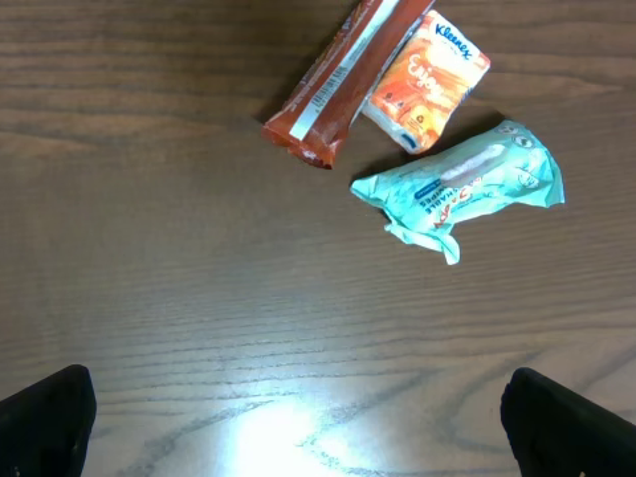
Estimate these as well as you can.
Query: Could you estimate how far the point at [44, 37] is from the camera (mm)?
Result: 260mm
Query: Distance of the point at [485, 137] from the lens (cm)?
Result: 27.6cm
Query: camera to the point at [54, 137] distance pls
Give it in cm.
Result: 26.1cm
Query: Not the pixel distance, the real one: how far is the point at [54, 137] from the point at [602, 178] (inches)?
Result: 15.2in
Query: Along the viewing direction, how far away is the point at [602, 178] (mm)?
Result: 331mm
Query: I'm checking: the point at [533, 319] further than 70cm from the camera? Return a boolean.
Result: False
